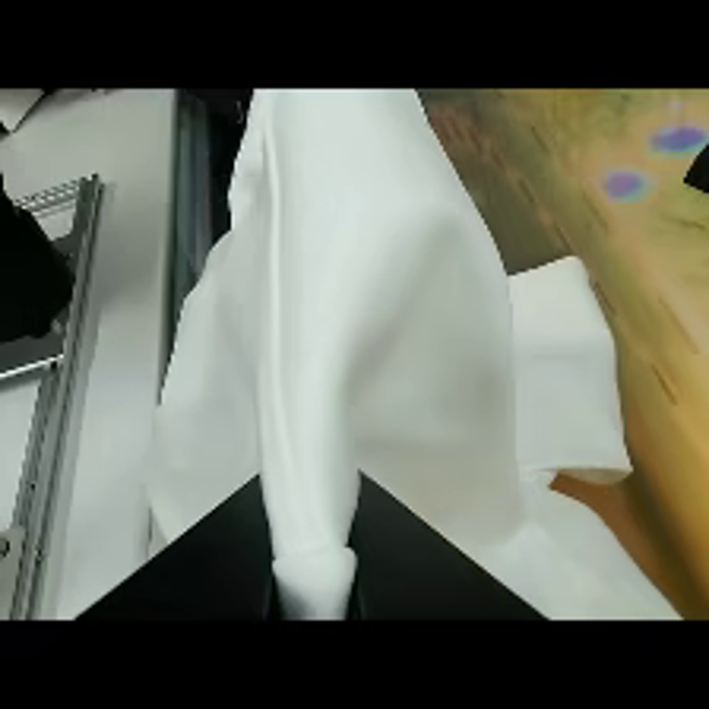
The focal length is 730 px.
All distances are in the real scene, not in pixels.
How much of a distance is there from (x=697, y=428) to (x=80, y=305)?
0.53 m

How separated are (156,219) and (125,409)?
10.78 inches

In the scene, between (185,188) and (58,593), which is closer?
(58,593)

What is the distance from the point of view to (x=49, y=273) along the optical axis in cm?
64.2

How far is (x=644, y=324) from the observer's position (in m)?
0.49

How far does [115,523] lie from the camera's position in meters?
0.50

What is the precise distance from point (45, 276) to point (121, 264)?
10.6cm

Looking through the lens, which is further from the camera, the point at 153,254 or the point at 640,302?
the point at 153,254

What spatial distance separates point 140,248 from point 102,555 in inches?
14.21

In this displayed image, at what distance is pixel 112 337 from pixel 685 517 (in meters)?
0.47

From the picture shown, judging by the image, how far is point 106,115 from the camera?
1013 mm

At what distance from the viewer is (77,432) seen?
578 millimetres

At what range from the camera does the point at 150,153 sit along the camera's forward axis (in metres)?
0.88

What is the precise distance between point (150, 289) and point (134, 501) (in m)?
0.25

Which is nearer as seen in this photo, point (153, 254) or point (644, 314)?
point (644, 314)

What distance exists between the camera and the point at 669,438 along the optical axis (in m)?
0.43

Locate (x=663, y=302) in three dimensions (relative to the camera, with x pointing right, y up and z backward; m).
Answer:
(0.244, 0.063, -0.500)

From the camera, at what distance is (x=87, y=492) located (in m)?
0.53

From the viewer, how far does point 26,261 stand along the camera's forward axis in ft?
2.01

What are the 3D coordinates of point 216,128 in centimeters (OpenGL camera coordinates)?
(-11.1, 32.5, -88.8)

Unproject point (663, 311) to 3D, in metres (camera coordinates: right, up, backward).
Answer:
(0.242, 0.055, -0.494)
